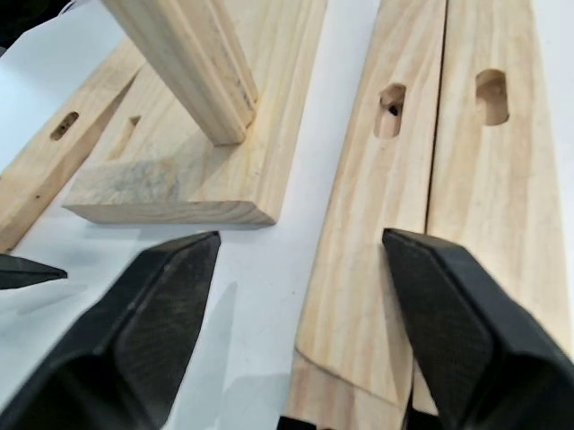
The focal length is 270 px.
### Not the pixel distance, the real one: how far is the point at (161, 108) from the point at (162, 66) in mm? Answer in a sentence.
The distance separating the point at (161, 108) and the point at (162, 66) is roughly 85 mm.

### At what distance from the camera does the point at (126, 184) appear in mm? Answer in a sentence.
In camera coordinates, the point at (126, 184) has a depth of 152 mm.

### Does the point at (376, 215) or the point at (161, 108) sit farther from the camera? Answer in a sentence.
Between the point at (376, 215) and the point at (161, 108), the more distant from the lens is the point at (161, 108).

### Is the point at (333, 126) located more distant from the camera compared to the point at (162, 66)?
Yes.

### closer to camera: the point at (315, 321) or the point at (254, 211)? Answer in a sentence.
Out of the point at (315, 321) and the point at (254, 211), closest to the camera is the point at (315, 321).

